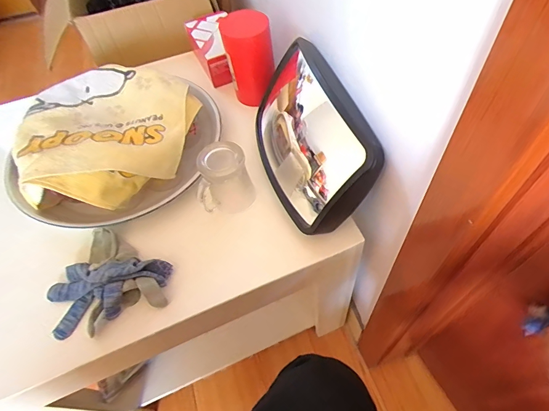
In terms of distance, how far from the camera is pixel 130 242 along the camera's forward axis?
54.0 cm

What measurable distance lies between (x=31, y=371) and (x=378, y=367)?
719mm

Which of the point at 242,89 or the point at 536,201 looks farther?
the point at 242,89

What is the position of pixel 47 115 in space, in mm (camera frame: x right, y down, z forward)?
(-352, -141, 583)

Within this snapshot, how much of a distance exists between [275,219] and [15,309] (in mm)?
375

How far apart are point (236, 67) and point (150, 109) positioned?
0.547 feet

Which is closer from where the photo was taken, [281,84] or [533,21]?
[533,21]

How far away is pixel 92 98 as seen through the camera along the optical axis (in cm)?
61.9

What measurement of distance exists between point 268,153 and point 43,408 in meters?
0.481

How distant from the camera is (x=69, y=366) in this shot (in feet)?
1.487

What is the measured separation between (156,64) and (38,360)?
617 mm

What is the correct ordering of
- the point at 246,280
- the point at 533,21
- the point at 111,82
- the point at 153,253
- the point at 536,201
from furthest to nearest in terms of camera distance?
the point at 111,82
the point at 153,253
the point at 246,280
the point at 536,201
the point at 533,21

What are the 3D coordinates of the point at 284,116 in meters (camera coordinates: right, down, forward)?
(0.018, -0.147, 0.576)

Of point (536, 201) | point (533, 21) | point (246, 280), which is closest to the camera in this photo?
point (533, 21)

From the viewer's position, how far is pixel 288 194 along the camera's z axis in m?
0.570

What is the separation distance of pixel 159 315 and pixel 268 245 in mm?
169

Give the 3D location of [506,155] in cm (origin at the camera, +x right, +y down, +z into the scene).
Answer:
(14.6, -3.1, 20.7)

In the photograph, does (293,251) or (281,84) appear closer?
(293,251)

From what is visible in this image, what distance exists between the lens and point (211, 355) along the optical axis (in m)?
0.803

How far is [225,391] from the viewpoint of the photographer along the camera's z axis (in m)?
0.905

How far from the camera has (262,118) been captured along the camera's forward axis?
610 mm

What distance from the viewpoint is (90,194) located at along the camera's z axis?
0.501 meters

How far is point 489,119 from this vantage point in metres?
0.212
